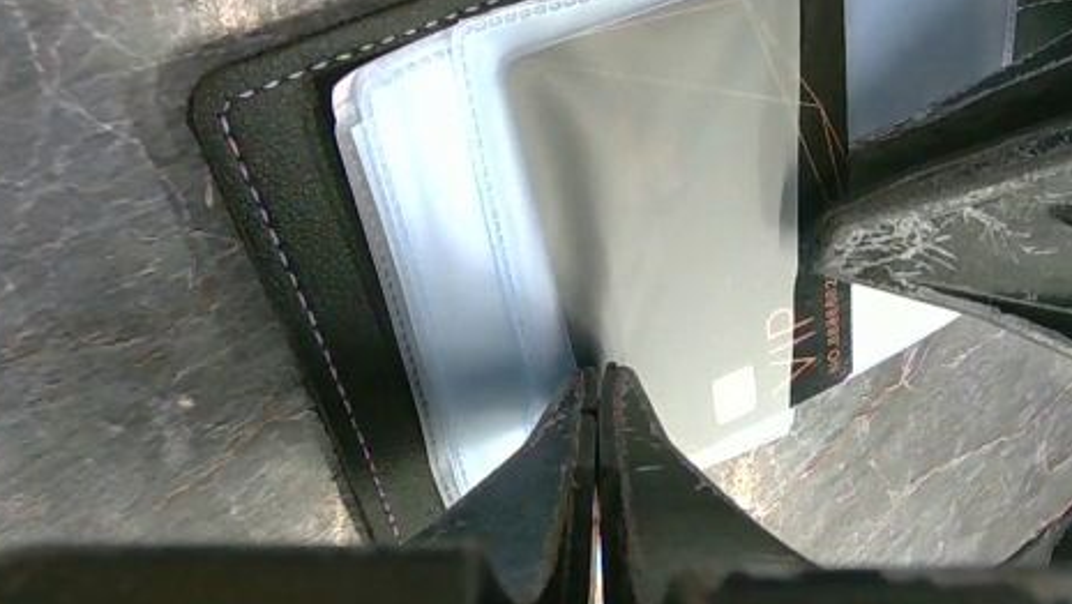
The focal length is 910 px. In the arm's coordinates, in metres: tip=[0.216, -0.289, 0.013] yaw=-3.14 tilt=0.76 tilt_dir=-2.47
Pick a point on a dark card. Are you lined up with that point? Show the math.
Dark card: pixel (824, 137)
Going straight down, the gripper lands at: (568, 376)
Error right in the picture: about 0.043 m
Error up in the picture: about 0.038 m
Picture right, in the arm's axes = (cos(yaw), sin(yaw)) = (cos(-3.14), sin(-3.14)) = (-1.000, -0.002)
Picture up, in the arm's axes = (-sin(yaw), cos(yaw)) = (0.002, -1.000)
Move = error right * picture right + error up * picture up = 0.043 * (-1.000, -0.002) + 0.038 * (0.002, -1.000) = (-0.043, -0.038) m
Target = tip + move = (0.216, -0.289) + (-0.043, -0.038) = (0.173, -0.327) m
Distance to move = sqrt((-0.043)^2 + (-0.038)^2) = 0.057 m
Lined up (within 0.02 m)? 0.057 >= 0.02, so no
